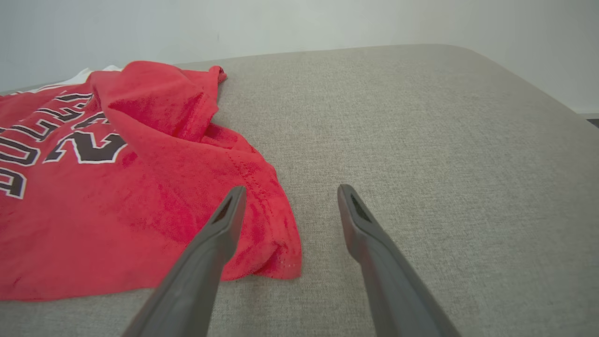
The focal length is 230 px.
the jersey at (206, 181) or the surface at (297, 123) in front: The jersey at (206, 181)
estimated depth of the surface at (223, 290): 13.2 centimeters
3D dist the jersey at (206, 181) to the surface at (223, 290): 6.8 centimeters
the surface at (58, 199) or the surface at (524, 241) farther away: The surface at (58, 199)
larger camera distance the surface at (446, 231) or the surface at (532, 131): The surface at (532, 131)
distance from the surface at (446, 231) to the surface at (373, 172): 6.2 centimeters
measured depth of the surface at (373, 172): 17.4 centimeters
